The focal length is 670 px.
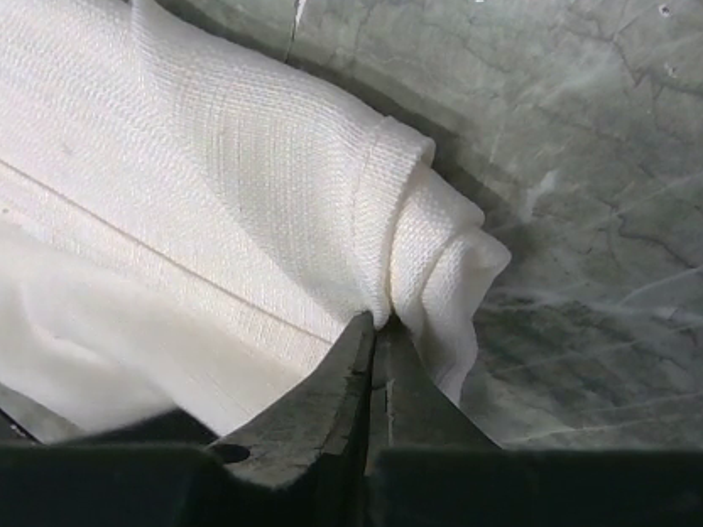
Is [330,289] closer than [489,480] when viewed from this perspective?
No

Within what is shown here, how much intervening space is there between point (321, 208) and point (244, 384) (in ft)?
0.253

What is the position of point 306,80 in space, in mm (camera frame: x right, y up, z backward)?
(-8, 33, -121)

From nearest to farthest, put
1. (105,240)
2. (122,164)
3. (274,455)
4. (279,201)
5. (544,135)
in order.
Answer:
(274,455)
(544,135)
(279,201)
(122,164)
(105,240)

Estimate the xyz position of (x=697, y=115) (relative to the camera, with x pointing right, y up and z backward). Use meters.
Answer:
(0.049, 0.021, -0.091)

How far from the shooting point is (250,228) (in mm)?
140

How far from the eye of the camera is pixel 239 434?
8.5 centimetres

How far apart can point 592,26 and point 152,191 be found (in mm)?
105

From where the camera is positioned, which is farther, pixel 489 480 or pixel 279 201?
pixel 279 201

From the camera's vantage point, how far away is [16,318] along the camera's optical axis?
240mm

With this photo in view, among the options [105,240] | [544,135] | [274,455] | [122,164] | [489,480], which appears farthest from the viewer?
[105,240]

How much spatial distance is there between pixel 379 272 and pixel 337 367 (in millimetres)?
21

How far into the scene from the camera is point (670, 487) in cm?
3.1

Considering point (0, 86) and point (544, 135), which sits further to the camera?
point (0, 86)

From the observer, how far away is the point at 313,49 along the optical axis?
0.400 feet

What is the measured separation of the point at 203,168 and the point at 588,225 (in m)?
0.076

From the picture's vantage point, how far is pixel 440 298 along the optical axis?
11.9 cm

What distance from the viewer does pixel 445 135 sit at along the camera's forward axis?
0.384 feet

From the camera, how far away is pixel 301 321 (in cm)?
15.6

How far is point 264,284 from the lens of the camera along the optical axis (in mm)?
155

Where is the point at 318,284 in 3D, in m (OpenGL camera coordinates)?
(-0.007, -0.004, -0.140)

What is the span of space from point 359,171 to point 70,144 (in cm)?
8.6
